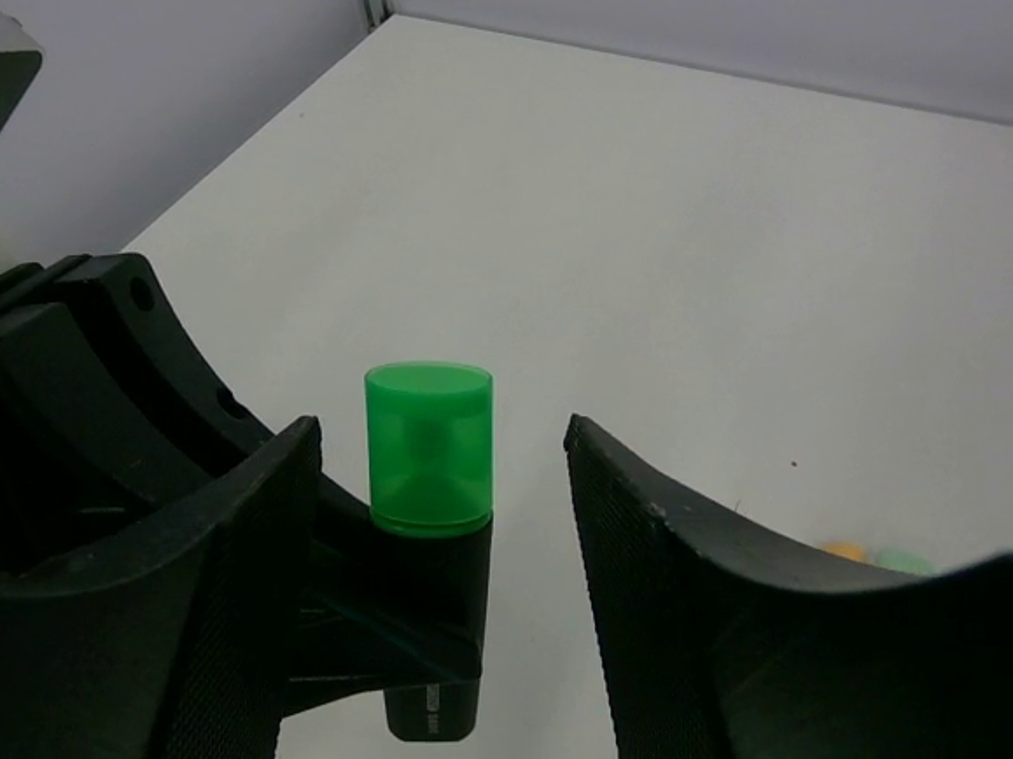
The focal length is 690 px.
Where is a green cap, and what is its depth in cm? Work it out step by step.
Location: (427, 408)
Endpoints: (370, 449), (490, 449)
Span in the image = 490 - 370 = 120 px
Physical span: about 2.5 cm
Depth = focal length * physical span / span in the image = 690 * 2.5 / 120 = 14.4 cm
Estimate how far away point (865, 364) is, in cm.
41.1
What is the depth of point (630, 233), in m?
0.508
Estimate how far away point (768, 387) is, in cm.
41.2
